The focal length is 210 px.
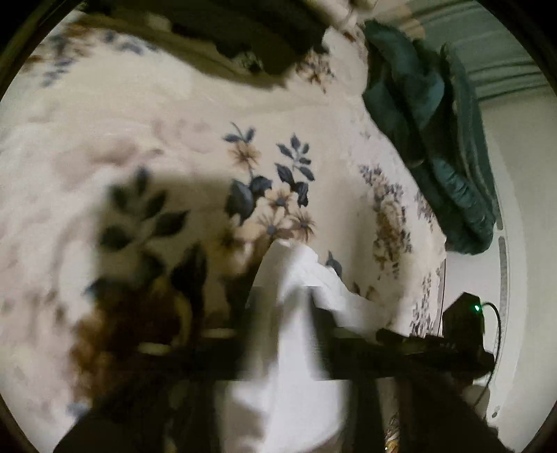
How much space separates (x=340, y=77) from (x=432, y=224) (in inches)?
20.66

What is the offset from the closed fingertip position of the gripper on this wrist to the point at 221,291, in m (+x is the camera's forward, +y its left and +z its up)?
(0.029, 0.046, -0.009)

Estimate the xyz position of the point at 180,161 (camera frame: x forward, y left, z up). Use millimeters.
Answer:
(149, 80, 58)

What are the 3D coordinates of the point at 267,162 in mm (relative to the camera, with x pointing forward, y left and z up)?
(204, 12, 72)

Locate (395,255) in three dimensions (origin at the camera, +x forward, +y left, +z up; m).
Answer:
(0.369, -0.224, -0.040)

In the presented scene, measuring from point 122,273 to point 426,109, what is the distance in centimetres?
53.1

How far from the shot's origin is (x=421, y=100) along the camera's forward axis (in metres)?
0.29

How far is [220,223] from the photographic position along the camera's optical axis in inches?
6.58

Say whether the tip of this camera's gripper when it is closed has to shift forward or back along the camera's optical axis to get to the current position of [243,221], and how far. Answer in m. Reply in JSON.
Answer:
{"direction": "forward", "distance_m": 0.050}

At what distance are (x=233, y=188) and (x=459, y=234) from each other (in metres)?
0.86

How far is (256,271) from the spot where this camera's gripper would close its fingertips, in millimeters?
54

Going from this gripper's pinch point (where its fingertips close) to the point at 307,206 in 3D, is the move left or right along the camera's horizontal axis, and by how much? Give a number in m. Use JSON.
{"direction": "right", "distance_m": 0.030}

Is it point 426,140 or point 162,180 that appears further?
point 426,140

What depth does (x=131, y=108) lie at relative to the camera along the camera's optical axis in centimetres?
12.1

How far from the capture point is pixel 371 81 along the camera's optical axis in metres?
0.41

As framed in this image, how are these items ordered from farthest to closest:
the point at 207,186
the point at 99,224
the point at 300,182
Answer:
1. the point at 300,182
2. the point at 207,186
3. the point at 99,224

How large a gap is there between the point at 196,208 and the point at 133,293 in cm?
8.1

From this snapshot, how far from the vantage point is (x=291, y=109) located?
0.23m

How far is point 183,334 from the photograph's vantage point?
0.443 ft

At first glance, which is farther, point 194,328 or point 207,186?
point 207,186

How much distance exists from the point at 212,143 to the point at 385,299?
0.35 meters

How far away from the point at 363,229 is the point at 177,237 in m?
0.26

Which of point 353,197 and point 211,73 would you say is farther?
point 353,197

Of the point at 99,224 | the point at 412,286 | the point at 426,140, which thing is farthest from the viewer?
the point at 412,286

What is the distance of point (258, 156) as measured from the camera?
19.7 centimetres

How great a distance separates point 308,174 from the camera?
0.780ft

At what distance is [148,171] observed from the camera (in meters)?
0.13
